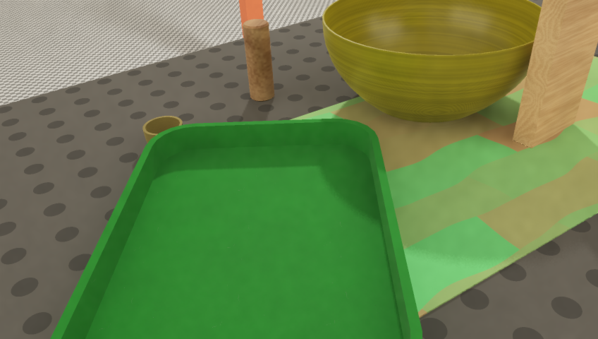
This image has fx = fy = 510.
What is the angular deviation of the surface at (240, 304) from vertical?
90 degrees

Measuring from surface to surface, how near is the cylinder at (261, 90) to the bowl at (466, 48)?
1.9 inches

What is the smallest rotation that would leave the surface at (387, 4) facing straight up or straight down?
81 degrees

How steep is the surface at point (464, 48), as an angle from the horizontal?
50 degrees

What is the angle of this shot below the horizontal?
34 degrees

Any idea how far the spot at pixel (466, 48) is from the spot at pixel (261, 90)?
8.0 inches

